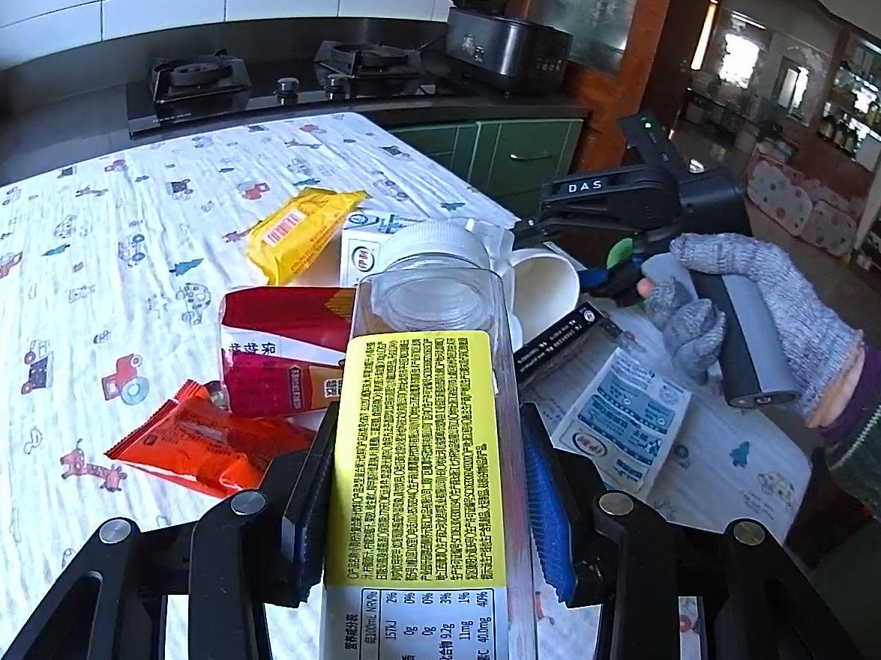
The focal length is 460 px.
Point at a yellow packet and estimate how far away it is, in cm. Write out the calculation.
Pixel: (301, 232)
Opposite edges: (256, 266), (356, 190)
Size in pixels = √((356 - 256)² + (266 - 190)²) = 126 px
Physical size ≈ 9.4 cm
Distance = focal length · physical size / size in pixels = 460 · 9.4 / 126 = 34.3 cm
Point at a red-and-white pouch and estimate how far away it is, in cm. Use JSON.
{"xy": [280, 346], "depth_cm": 22.1}
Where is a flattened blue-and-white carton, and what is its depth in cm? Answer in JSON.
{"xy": [625, 420], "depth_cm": 24.7}
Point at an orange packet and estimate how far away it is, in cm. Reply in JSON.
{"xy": [205, 436], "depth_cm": 19.6}
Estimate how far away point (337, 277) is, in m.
0.347
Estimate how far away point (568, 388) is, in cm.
31.1
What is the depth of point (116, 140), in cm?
57.1
